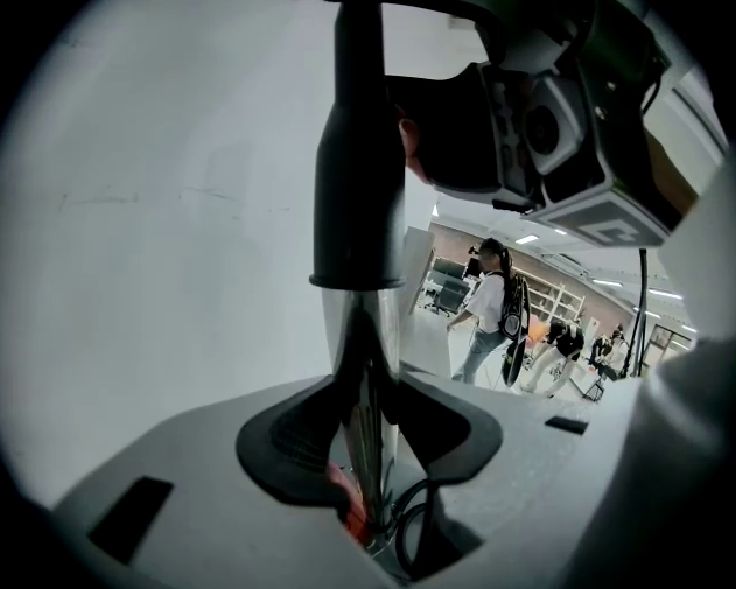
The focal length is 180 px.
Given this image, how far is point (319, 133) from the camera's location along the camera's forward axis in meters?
0.24

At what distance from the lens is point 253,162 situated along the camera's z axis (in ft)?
0.60

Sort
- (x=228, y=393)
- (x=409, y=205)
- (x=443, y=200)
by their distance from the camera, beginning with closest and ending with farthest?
1. (x=228, y=393)
2. (x=409, y=205)
3. (x=443, y=200)

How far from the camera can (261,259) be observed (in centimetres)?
26.4

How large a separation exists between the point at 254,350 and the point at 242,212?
0.26 metres

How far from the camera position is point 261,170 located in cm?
20.0

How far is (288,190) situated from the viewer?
25.5cm

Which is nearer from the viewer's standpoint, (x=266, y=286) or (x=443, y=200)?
(x=266, y=286)

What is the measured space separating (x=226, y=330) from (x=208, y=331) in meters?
0.03

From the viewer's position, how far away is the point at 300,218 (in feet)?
0.99

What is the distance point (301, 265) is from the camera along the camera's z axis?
0.35 m

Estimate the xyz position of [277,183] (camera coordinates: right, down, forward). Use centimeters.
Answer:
(-14.2, -17.3, 23.1)

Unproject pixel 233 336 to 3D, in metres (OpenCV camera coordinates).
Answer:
(-0.233, 0.074, 0.260)

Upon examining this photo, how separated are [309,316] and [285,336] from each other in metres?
0.08

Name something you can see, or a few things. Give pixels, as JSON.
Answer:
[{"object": "wand", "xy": [361, 367]}]

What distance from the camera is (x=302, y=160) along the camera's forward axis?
0.25 m

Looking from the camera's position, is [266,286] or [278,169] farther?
[266,286]

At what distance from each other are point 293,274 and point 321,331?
0.24 meters
